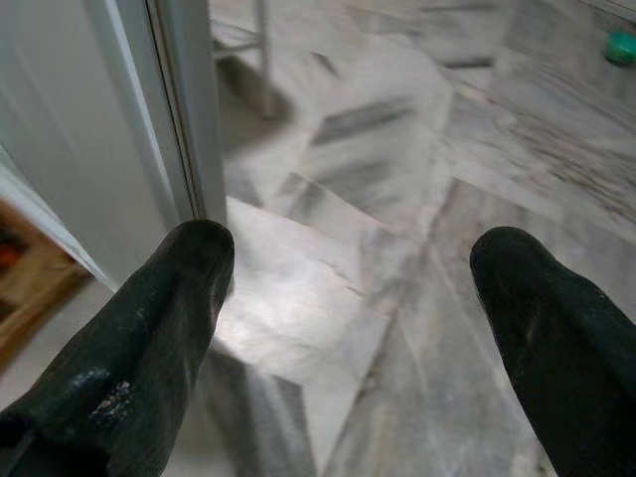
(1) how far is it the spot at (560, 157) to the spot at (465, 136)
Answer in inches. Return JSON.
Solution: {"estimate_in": 12.0}
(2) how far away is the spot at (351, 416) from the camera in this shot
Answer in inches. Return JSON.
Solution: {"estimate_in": 29.1}
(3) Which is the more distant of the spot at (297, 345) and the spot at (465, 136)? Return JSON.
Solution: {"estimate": "spot at (465, 136)"}
